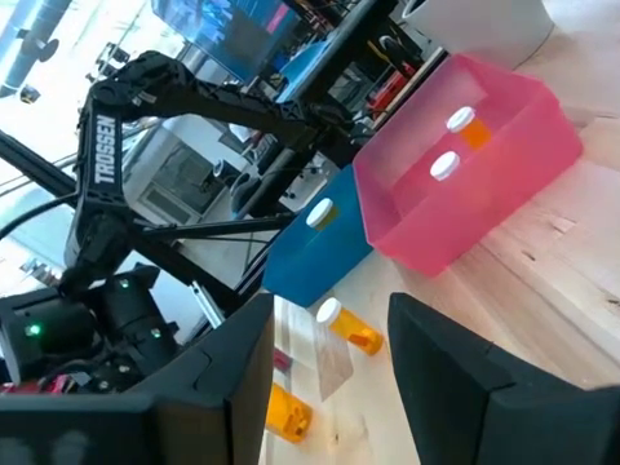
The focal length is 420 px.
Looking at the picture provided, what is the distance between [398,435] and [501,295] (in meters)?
0.133

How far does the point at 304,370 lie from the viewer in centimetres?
49.2

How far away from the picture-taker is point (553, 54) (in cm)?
48.0

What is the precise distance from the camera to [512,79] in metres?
0.388

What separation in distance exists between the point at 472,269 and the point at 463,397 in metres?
0.326

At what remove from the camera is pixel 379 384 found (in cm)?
37.1

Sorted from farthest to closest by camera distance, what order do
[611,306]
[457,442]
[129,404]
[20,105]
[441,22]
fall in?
[20,105]
[441,22]
[611,306]
[457,442]
[129,404]

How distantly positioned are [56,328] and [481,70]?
1.668 ft

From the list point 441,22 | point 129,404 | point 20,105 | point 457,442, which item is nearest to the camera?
point 129,404

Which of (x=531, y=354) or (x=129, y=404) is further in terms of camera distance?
(x=531, y=354)

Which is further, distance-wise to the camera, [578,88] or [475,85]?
[475,85]

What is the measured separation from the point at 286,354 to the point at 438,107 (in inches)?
15.08

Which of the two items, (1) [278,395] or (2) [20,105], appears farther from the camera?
(2) [20,105]

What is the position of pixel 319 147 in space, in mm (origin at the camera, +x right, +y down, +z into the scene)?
(15, -148, 725)

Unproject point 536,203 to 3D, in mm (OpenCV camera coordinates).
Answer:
(189, -24, 357)

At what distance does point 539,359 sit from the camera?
265mm

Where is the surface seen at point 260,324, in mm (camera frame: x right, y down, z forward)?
(-10, 19, 83)

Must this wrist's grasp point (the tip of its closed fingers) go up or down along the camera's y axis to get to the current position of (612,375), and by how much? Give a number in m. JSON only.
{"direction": "down", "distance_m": 0.058}

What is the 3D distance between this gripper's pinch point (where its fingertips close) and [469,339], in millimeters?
41

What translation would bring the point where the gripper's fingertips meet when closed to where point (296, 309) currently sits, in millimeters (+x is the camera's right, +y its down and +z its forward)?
(-25, 97, 511)

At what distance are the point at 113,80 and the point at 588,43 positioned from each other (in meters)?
0.533

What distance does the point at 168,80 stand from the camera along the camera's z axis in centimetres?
53.5

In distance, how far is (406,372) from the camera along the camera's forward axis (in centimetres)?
8.9

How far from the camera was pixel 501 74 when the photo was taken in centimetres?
40.9

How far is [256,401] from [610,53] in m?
0.475

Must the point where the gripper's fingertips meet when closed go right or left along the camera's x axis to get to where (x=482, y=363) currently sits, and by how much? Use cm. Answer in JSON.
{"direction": "right", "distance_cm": 2.3}

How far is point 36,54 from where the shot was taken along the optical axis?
279.4 centimetres
